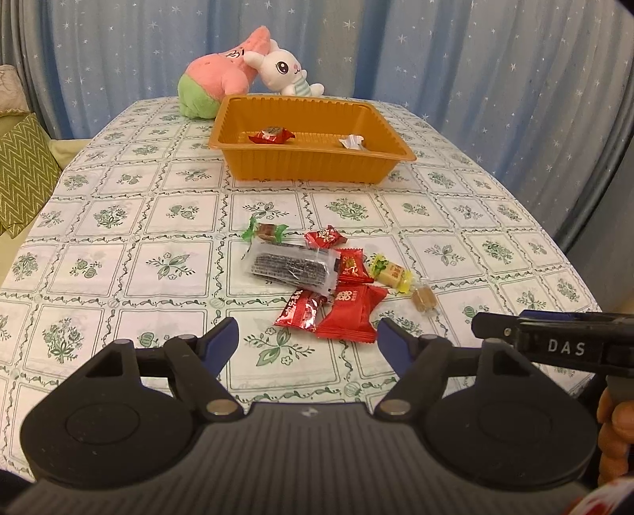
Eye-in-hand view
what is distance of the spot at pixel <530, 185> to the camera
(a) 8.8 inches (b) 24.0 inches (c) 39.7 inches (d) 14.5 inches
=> (c)
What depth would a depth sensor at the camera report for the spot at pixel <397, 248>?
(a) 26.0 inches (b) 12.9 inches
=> (b)
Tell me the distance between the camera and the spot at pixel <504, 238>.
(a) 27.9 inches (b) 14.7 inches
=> (b)
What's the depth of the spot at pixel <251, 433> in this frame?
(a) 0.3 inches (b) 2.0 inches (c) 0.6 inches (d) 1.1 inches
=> (b)
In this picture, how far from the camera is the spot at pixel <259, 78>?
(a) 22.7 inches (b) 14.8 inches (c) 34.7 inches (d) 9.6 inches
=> (a)
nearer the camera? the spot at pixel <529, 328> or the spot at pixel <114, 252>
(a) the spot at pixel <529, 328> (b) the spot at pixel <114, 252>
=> (a)
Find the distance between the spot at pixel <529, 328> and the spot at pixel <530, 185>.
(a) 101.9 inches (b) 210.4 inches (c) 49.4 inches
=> (c)
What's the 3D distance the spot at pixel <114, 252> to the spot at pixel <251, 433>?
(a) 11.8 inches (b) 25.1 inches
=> (a)
